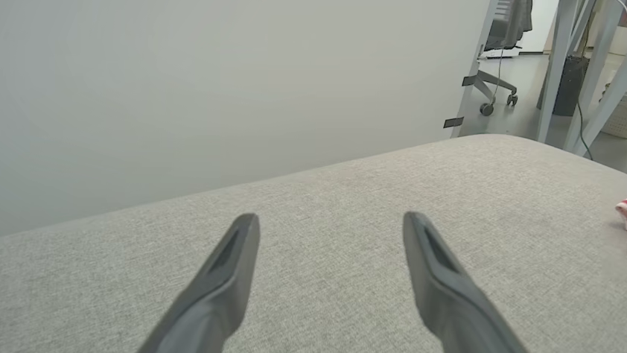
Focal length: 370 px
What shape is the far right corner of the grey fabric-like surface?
It is rounded.

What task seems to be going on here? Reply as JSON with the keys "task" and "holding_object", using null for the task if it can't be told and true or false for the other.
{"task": null, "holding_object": false}

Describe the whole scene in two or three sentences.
Two grey gripper fingers reach in from the bottom of the view over a light grey, fabric-like surface that is mostly bare. A plain pale panel stands behind it. In the background at the upper right are part of a wheeled chair, some metal legs and a dark object on a grey floor.

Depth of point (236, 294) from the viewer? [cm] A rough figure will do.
8 centimetres

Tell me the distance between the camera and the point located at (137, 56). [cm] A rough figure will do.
45 centimetres

